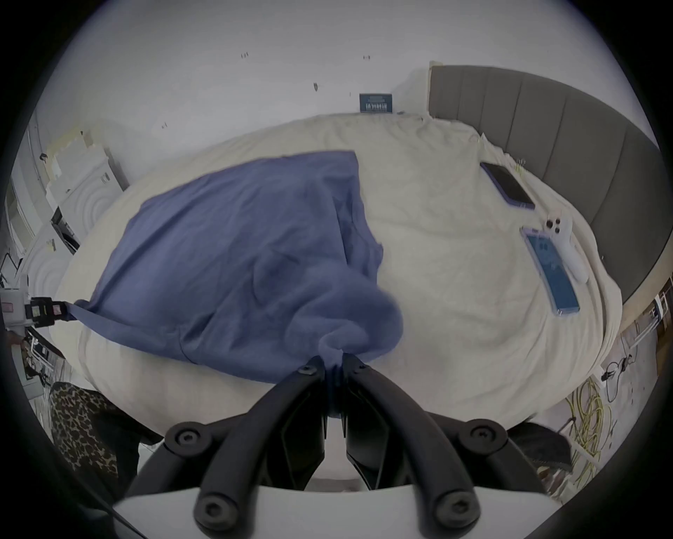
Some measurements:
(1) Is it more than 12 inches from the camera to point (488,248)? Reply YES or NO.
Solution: NO.
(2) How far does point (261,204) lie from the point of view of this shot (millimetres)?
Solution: 283 millimetres.
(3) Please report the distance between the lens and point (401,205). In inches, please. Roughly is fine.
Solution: 11 inches.
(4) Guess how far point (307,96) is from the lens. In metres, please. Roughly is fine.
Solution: 0.78 metres.
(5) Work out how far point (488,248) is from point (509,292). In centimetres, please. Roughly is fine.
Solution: 7 centimetres.
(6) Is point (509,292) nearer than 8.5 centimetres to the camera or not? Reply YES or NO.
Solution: NO.
